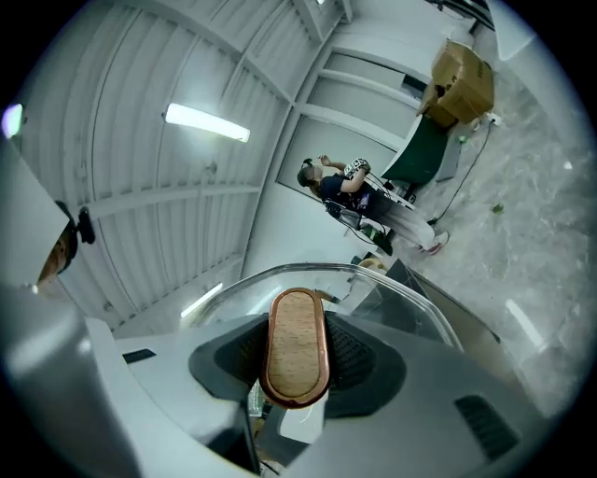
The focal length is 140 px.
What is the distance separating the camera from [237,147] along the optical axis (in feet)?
6.087

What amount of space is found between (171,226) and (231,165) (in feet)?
4.269

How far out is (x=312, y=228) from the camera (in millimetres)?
2965

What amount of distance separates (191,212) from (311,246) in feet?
7.652

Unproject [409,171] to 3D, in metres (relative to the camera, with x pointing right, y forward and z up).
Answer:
(1.572, 1.576, 1.057)

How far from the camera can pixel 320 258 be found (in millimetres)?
3084

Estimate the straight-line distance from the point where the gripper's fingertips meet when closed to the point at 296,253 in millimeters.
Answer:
3189

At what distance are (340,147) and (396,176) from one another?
1.201 m

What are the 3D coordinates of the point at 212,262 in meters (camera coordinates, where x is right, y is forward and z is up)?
(-1.798, 2.638, -0.364)

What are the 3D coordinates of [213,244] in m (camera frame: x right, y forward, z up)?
(-1.644, 2.454, 0.021)

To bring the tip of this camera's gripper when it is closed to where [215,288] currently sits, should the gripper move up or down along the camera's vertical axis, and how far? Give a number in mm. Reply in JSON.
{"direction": "down", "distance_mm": 999}

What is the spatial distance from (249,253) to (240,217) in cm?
133.4

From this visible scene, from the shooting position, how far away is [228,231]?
2.693 metres

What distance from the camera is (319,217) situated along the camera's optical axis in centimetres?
284.7

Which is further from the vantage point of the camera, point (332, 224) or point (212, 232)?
point (332, 224)

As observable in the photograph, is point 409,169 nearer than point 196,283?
Yes

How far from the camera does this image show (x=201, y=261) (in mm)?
2343

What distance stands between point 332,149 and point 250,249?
3.133 metres

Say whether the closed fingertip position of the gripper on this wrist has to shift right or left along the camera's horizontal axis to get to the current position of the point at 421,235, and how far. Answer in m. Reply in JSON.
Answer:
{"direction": "right", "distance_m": 1.002}

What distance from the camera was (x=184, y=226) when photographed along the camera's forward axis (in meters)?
1.722

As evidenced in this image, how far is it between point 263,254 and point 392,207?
323.8 cm

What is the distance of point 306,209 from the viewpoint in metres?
2.909

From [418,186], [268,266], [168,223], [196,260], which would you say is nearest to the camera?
[168,223]

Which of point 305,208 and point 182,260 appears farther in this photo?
point 305,208

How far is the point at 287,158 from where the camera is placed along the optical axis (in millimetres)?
2762

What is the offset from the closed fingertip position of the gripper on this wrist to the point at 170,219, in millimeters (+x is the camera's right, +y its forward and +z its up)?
(-1701, 1362, 390)

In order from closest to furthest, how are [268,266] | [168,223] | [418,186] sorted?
[168,223] → [418,186] → [268,266]
